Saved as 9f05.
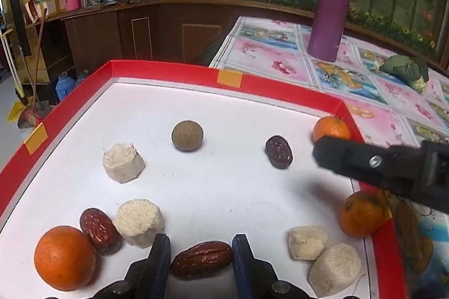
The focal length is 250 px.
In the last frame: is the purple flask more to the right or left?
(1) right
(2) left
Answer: (1)
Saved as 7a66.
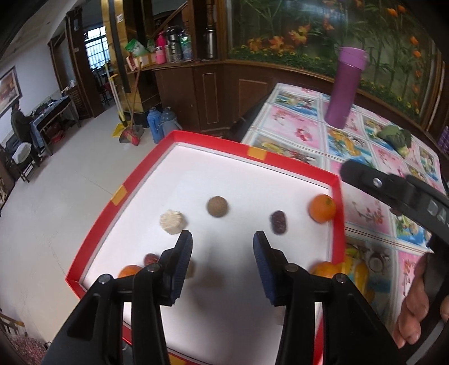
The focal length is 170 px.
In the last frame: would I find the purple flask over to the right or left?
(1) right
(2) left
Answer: (1)
